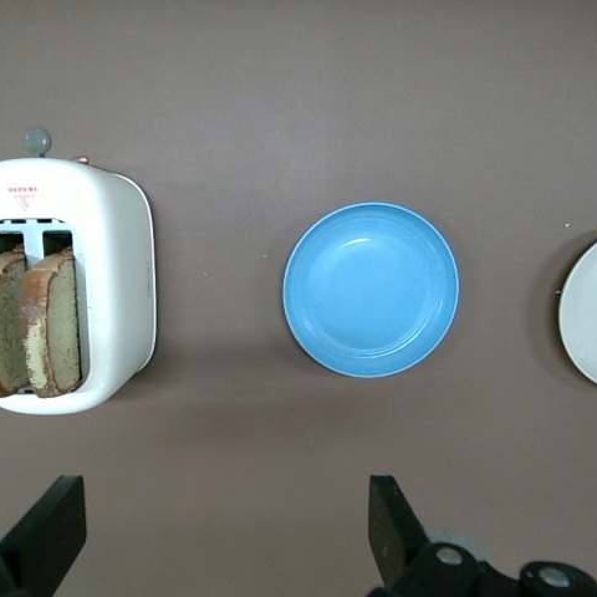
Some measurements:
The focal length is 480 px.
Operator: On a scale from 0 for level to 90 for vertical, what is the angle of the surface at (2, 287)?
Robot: Approximately 86°
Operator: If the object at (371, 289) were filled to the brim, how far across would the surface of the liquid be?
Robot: Approximately 19 cm
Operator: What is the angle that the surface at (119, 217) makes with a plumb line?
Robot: Approximately 3°
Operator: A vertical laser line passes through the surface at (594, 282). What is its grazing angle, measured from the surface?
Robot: Approximately 83°
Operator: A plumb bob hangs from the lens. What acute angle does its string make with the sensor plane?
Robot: Approximately 82°
